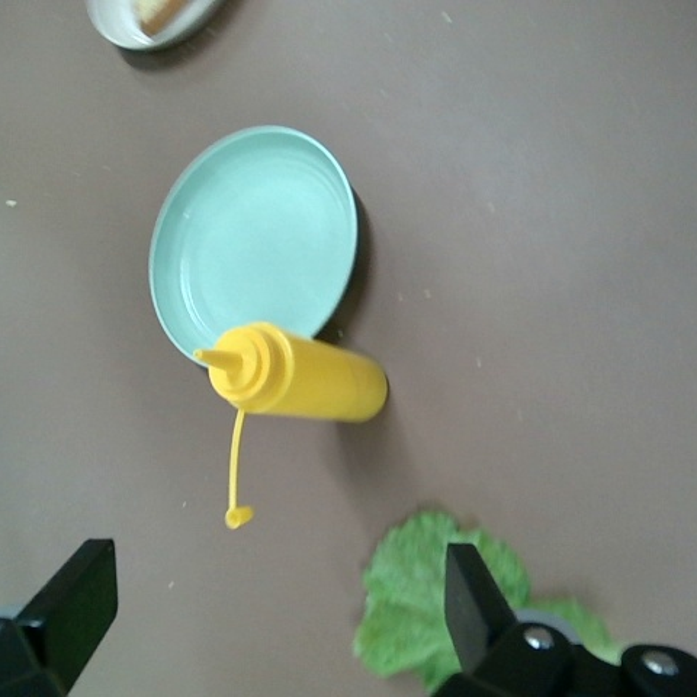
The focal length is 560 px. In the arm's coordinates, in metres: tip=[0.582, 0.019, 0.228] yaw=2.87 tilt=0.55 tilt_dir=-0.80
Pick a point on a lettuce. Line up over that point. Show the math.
Lettuce: pixel (429, 610)
Where the gripper would land: (469, 487)
Gap right in the image ≈ -0.025 m
Gap up in the image ≈ -0.074 m
Image right, in the arm's axes = (cos(yaw), sin(yaw)) = (cos(2.87), sin(2.87)) = (-0.963, 0.268)
Image up, in the arm's axes = (-sin(yaw), cos(yaw)) = (-0.268, -0.963)
Move = gap right × image right + gap up × image up = -0.025 × (-0.963, 0.268) + (-0.074) × (-0.268, -0.963) = (0.044, 0.065) m
New position = tip + move = (0.582, 0.019) + (0.044, 0.065) = (0.626, 0.084) m
Length of the move = √(0.044² + 0.065²) = 0.078 m
Lined up before the move (within 0.02 m)? 0.078 ≥ 0.02, so no
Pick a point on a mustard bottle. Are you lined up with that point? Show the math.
Mustard bottle: pixel (305, 375)
Where the gripper would land: (469, 487)
Gap right in the image ≈ -0.054 m
Gap up in the image ≈ 0.067 m
Image right, in the arm's axes = (cos(yaw), sin(yaw)) = (cos(2.87), sin(2.87)) = (-0.963, 0.268)
Image up, in the arm's axes = (-sin(yaw), cos(yaw)) = (-0.268, -0.963)
Move = gap right × image right + gap up × image up = -0.054 × (-0.963, 0.268) + 0.067 × (-0.268, -0.963) = (0.034, -0.079) m
New position = tip + move = (0.582, 0.019) + (0.034, -0.079) = (0.616, -0.060) m
Length of the move = √(0.034² + (-0.079)²) = 0.086 m
Lined up (within 0.02 m)? 0.086 ≥ 0.02, so no
